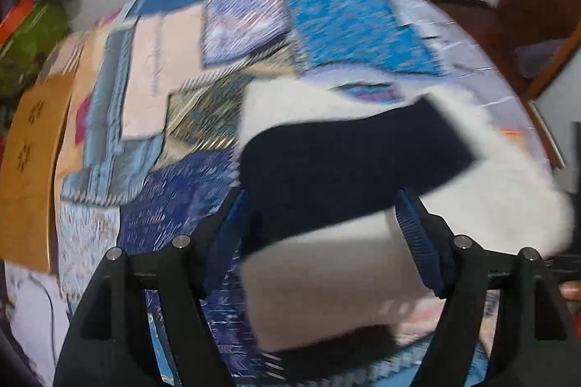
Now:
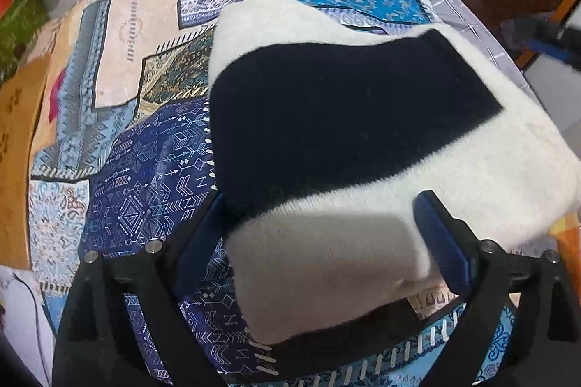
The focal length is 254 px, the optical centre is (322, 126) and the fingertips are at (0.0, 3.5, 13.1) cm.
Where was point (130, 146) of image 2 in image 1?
[163, 189]
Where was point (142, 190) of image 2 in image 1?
[176, 228]
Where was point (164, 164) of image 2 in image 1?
[196, 210]
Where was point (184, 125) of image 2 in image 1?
[213, 178]
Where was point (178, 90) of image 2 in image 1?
[204, 138]
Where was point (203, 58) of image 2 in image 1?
[226, 106]
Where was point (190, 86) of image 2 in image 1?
[215, 136]
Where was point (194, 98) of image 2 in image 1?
[220, 151]
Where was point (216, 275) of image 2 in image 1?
[239, 301]
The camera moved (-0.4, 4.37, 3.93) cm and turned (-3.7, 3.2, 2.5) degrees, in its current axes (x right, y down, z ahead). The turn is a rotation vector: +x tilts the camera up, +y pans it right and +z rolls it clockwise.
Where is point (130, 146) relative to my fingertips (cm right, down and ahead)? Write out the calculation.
Same point in image 1: (163, 189)
Lens distortion: too large to triangulate
Depth: about 19.1 cm
Right of the camera: about -18.5 cm
Down from the camera: about 1.9 cm
Offset = (right, down, depth) - fingertips = (-18.5, 1.9, 19.1) - (0.0, 3.5, 13.1) = (-18.5, -1.6, 6.0) cm
If I closed now, would that point be between the fingertips? no
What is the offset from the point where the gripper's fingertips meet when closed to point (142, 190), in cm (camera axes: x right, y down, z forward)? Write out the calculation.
Same point in image 1: (176, 228)
Lens distortion: too large to triangulate
Depth: about 17.0 cm
Right of the camera: about -15.3 cm
Down from the camera: about 5.4 cm
Offset = (right, down, depth) - fingertips = (-15.3, 5.4, 17.0) - (0.0, 3.5, 13.1) = (-15.3, 1.9, 3.9) cm
If I closed now, would that point be between the fingertips? no
